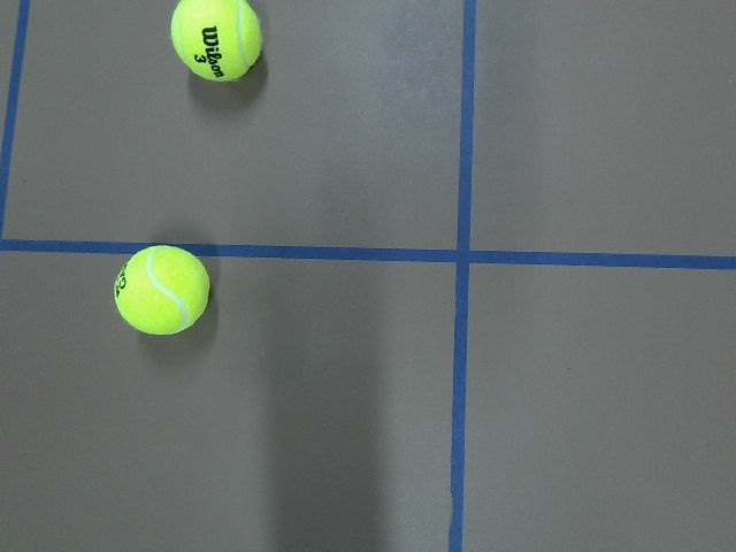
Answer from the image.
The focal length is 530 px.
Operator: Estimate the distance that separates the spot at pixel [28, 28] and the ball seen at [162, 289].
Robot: Approx. 302 mm.
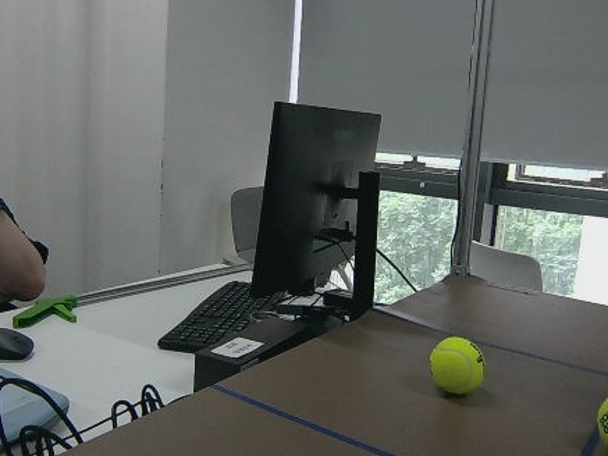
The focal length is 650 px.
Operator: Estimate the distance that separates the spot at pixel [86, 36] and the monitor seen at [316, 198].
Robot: Approx. 1686 mm.
